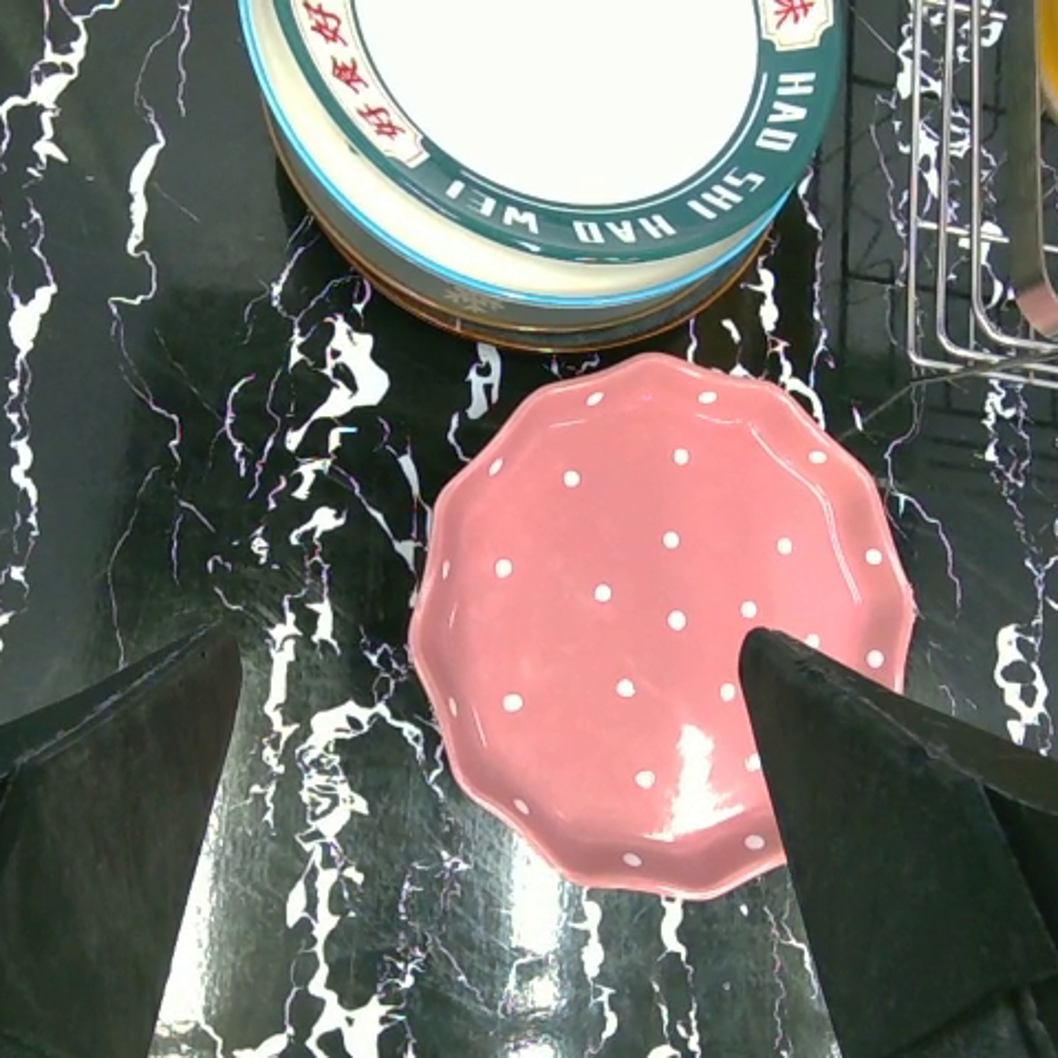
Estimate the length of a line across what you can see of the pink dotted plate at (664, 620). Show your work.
Physical size ≈ 19.3 cm
Opposite edges: (494, 815), (824, 430)
Size in pixels = √((824 - 494)² + (815 - 430)²) = 507 px
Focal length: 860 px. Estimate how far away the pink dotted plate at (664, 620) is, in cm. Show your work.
Depth = focal length · physical size / size in pixels = 860 · 19.3 / 507 = 32.7 cm
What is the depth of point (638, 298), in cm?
28.5
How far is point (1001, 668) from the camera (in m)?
0.377
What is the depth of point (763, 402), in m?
0.335
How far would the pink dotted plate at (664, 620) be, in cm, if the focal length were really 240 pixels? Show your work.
Depth = focal length · physical size / size in pixels = 240 · 19.3 / 507 = 9.1 cm
